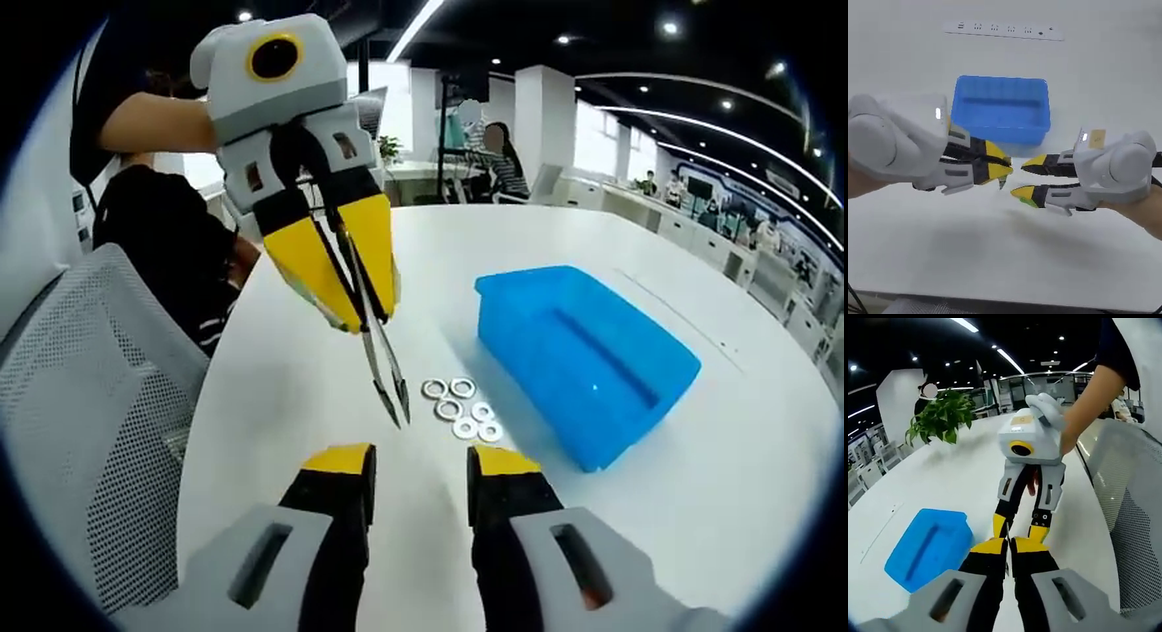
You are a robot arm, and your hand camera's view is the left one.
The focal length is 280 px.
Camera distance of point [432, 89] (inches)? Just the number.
125
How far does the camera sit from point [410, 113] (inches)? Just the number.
131
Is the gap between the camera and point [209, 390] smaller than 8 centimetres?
No
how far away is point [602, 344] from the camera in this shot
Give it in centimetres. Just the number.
22
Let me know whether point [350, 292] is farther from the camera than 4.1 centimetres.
Yes
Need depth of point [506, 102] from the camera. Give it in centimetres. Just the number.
339
